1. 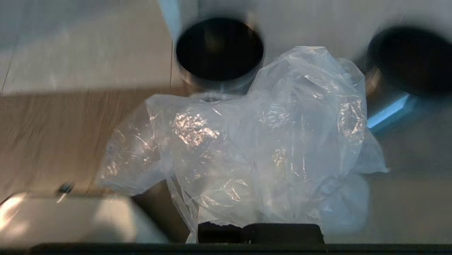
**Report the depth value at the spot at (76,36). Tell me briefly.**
Depth: 35.2 in.

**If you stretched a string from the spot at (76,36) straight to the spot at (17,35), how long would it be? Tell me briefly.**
I get 9.5 in.

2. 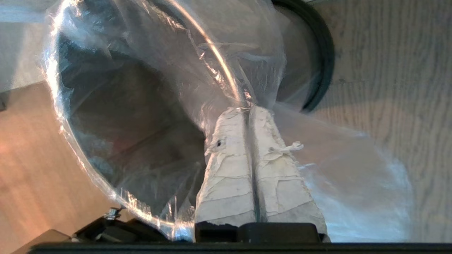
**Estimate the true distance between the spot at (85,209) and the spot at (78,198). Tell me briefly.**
Somewhere around 2.2 in.

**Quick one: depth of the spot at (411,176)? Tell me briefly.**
Depth: 14.9 in.

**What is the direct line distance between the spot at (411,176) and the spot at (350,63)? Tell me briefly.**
approx 8.5 in

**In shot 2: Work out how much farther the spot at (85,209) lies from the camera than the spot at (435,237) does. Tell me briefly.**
24.4 in, approximately.

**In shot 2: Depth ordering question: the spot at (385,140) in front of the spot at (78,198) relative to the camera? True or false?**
true

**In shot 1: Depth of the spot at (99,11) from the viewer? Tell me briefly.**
The spot at (99,11) sits about 36.7 in away.

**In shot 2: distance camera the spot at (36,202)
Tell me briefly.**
50.4 in, roughly.

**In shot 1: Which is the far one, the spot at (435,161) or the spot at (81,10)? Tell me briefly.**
I'd go with the spot at (81,10).

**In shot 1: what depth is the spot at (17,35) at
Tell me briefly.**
The spot at (17,35) sits about 35.5 in away.

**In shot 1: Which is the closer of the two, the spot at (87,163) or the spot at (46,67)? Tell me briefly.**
It's the spot at (87,163).

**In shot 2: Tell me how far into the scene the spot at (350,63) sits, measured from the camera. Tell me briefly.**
Close to 14.2 in.

